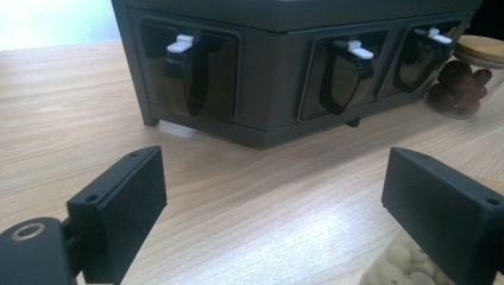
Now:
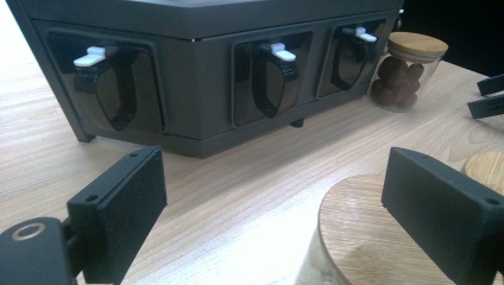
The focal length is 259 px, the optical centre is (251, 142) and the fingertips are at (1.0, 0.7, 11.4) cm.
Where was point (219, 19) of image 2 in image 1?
[306, 14]
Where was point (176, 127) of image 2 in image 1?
[244, 117]
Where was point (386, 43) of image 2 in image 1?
[454, 46]
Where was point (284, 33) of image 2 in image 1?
[362, 31]
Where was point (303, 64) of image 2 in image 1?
[375, 63]
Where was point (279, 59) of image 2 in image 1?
[357, 57]
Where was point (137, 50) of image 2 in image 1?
[224, 40]
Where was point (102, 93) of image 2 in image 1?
[186, 78]
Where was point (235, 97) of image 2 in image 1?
[306, 92]
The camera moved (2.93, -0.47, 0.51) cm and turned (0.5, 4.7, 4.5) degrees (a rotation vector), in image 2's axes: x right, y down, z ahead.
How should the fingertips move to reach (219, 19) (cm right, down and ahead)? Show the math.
Same point in image 1: (306, 14)
Lens distortion: small
Without the rotation = (306, 14) rotated by (-0.5, -4.7, -4.5) degrees = (274, 15)
Shift in x = 274 - 219 = 55 px
Pixels from centre = 274 - 251 = 23 px
Depth = (focal length * move right - pixels from centre * move ahead) / shift = (259 * 2.93 - 23 * 0.51) / 55 = (758.87 - 11.73) / 55 = 747.14 / 55 = 13.6 cm
Right of the camera = (x - centre x) * depth / focal length = (219 - 251) * 13.6 / 259 = -1.7 cm
Down from the camera = (y - centre y) * depth / focal length = (19 - 142) * 13.6 / 259 = -6.5 cm
From the fingertips = (right, down, depth) - fingertips = (-1.7, -6.5, 13.6) - (1.0, 0.7, 11.4) = (-2.7, -7.2, 2.2) cm
Between the fingers? no
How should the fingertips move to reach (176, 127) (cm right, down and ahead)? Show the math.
Same point in image 1: (244, 117)
Lens distortion: small
Without the rotation = (244, 117) rotated by (-0.5, -4.7, -4.5) degrees = (221, 121)
Shift in x = 221 - 176 = 45 px
Pixels from centre = 221 - 251 = -30 px
Depth = (focal length * move right - pixels from centre * move ahead) / shift = (259 * 2.93 - (-30) * 0.51) / 45 = (758.87 - (-15.3)) / 45 = 774.17 / 45 = 17.2 cm
Right of the camera = (x - centre x) * depth / focal length = (176 - 251) * 17.2 / 259 = -5.0 cm
Down from the camera = (y - centre y) * depth / focal length = (127 - 142) * 17.2 / 259 = -1.0 cm
From the fingertips = (right, down, depth) - fingertips = (-5.0, -1.0, 17.2) - (1.0, 0.7, 11.4) = (-6.0, -1.7, 5.8) cm
Between the fingers? no
